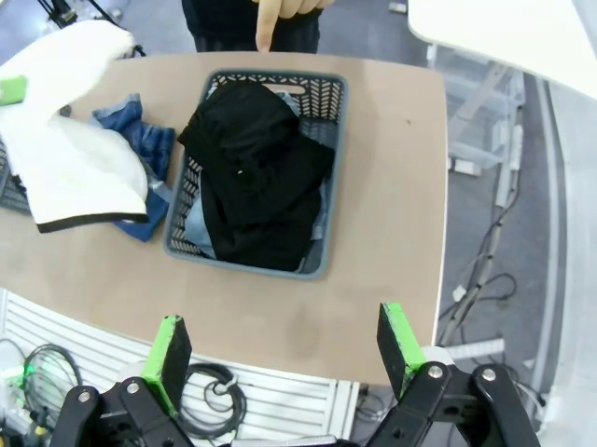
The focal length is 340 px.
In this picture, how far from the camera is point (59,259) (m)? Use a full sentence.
Seen from the camera, point (59,259) lies at a depth of 0.581 m.
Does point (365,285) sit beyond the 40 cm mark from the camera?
yes
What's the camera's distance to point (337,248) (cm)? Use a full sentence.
Point (337,248) appears at a camera distance of 54.3 cm.
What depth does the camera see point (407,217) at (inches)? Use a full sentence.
Point (407,217) has a depth from the camera of 21.4 in.
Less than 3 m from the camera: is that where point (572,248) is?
yes
